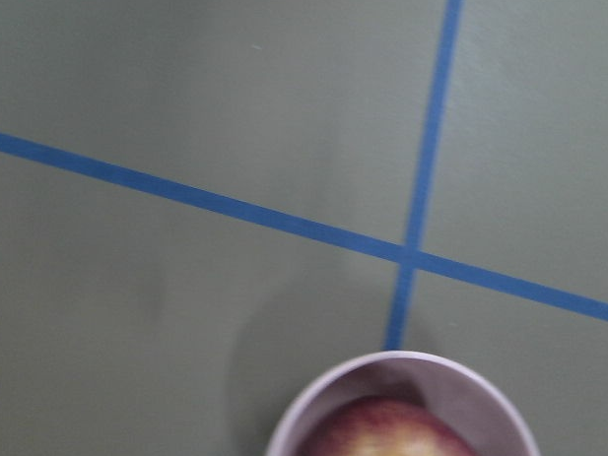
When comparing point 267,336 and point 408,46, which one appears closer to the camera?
point 267,336

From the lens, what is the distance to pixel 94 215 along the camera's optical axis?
262 mm

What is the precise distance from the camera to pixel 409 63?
29.4 centimetres

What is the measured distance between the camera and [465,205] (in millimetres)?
283

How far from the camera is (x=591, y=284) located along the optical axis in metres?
0.28

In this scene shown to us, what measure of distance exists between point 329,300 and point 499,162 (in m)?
0.14

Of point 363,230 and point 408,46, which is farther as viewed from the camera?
point 408,46

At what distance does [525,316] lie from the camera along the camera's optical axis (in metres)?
0.28

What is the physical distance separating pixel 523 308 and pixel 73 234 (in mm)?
269

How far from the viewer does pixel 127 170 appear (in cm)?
26.7

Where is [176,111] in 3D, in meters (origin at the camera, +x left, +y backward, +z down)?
(0.076, -0.275, -0.070)

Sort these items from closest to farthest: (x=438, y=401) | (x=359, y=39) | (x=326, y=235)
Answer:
(x=438, y=401)
(x=326, y=235)
(x=359, y=39)

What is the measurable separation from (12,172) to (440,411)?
0.28m

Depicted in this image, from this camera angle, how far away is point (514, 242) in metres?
0.28

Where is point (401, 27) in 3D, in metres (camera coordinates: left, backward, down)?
(-0.063, -0.297, -0.130)

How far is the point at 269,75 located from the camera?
283 mm

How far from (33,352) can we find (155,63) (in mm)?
180

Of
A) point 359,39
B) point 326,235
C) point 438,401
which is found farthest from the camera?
point 359,39

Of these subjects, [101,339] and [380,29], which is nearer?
[101,339]

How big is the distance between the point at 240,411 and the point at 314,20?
0.789ft

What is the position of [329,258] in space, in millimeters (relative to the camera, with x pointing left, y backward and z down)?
(-15, -270, 18)

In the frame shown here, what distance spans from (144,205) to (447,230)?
18.2 centimetres

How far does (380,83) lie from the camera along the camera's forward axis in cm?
29.0
